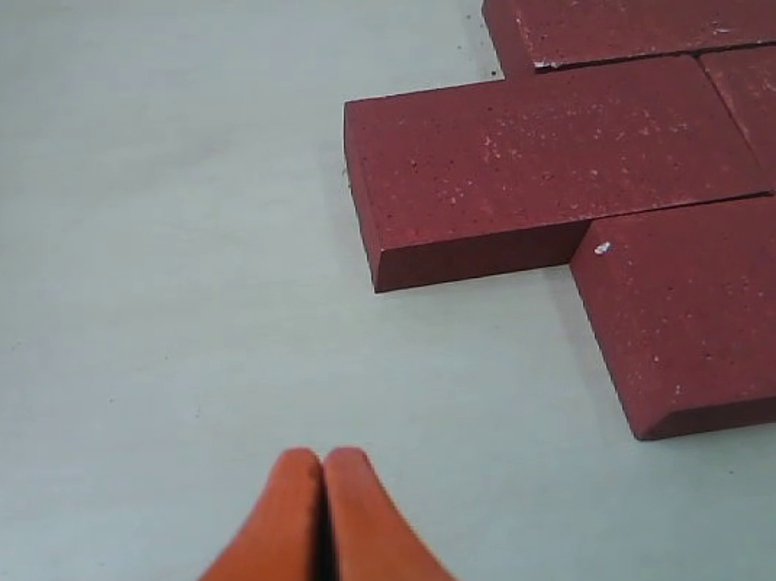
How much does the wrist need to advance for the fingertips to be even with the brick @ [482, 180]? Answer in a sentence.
The approach depth from the fingertips to the brick @ [482, 180] is about 329 millimeters.

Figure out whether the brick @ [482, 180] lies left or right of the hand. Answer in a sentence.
Compared with the jaws, the brick @ [482, 180] is off to the right.

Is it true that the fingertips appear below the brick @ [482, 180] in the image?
Yes.

